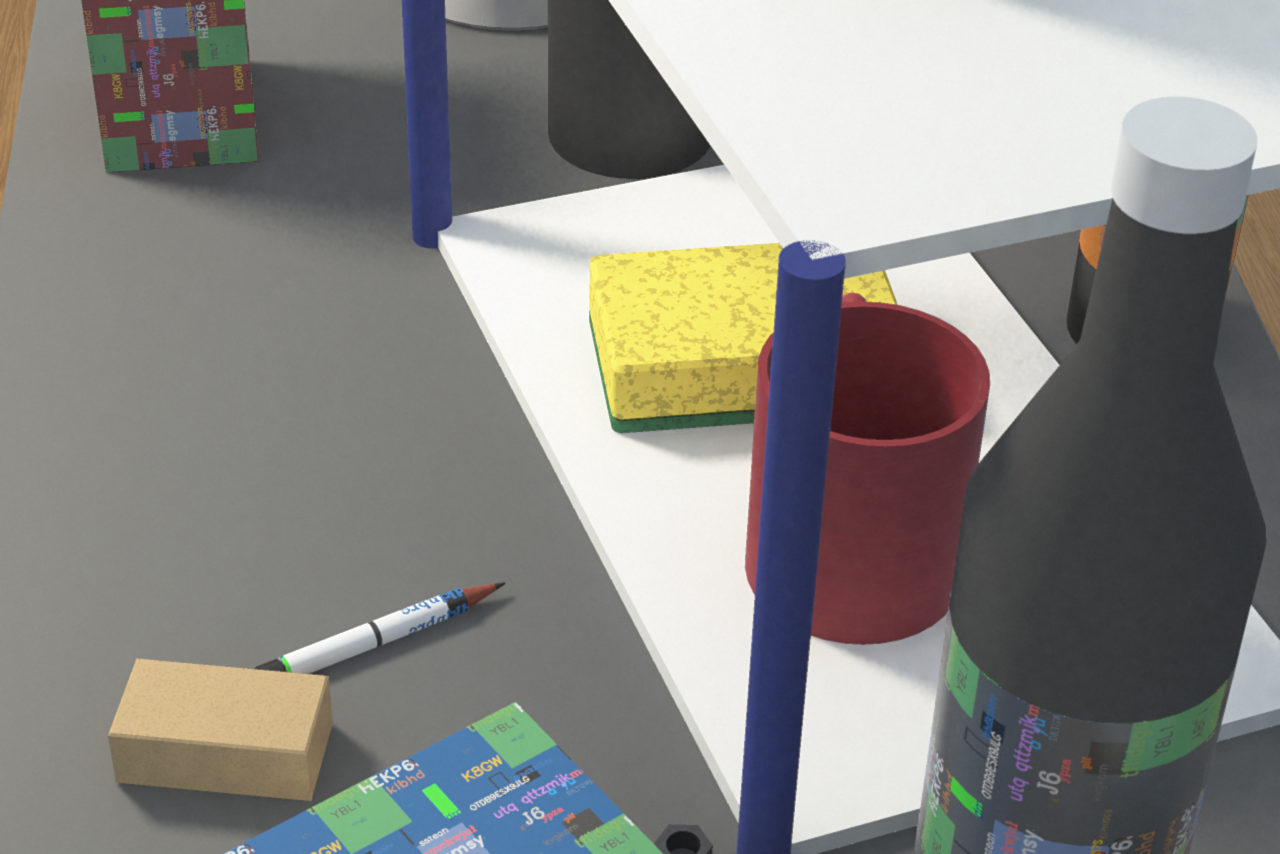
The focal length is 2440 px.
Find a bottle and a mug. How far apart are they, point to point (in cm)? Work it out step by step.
Bottle: at (1109, 539), depth ≈ 58.4 cm
Mug: at (887, 482), depth ≈ 78.5 cm
Gap across the image ≈ 3.4 cm
Depth gap = 78.5 - 58.4 = 20.1 cm
Distance = √(gap across the image² + depth gap²) = √(3.4² + 20.1²) = 20.4 cm
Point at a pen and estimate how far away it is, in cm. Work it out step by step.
Location: (380, 631)
Opposite edges: (277, 671), (505, 583)
Span in the image = √((505 - 277)² + (671 - 583)²) = 244 px
Physical span ≈ 8.7 cm
Depth = focal length · physical span / span in the image = 2440 · 8.7 / 244 = 87.0 cm
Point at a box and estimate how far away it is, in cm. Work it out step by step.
Location: (221, 729)
Opposite edges: (114, 719), (327, 739)
Span in the image = √((327 - 114)² + (739 - 719)²) = 214 px
Physical span ≈ 6.8 cm
Depth = focal length · physical span / span in the image = 2440 · 6.8 / 214 = 77.5 cm
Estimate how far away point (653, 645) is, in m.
0.83
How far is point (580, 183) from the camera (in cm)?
105.8
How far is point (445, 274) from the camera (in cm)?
100.4
